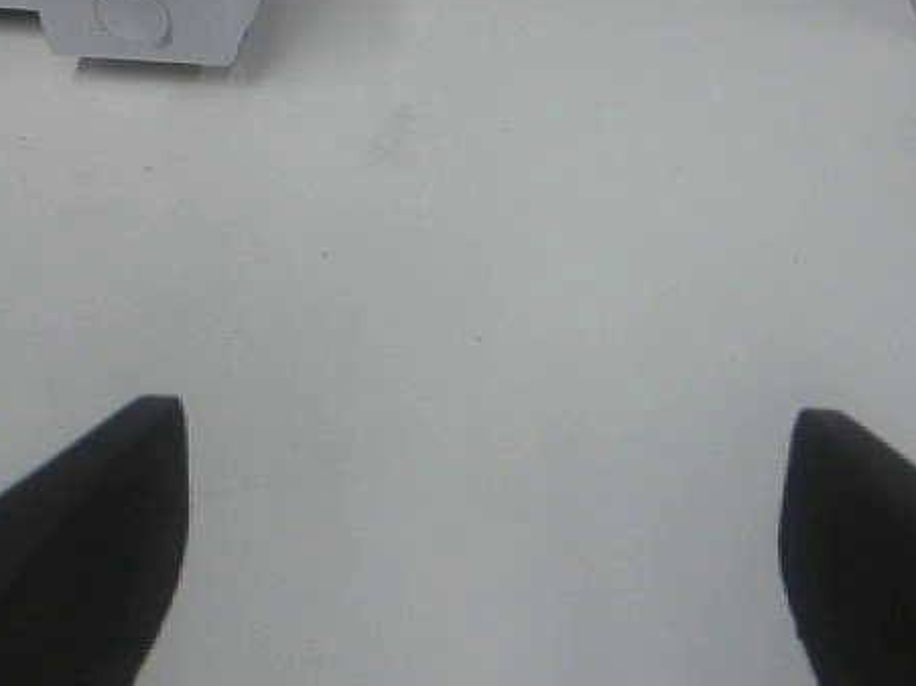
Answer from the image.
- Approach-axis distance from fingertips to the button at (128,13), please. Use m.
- Approx. 0.400 meters.
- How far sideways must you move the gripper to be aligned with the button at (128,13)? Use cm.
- It comes to 17.1 centimeters left.
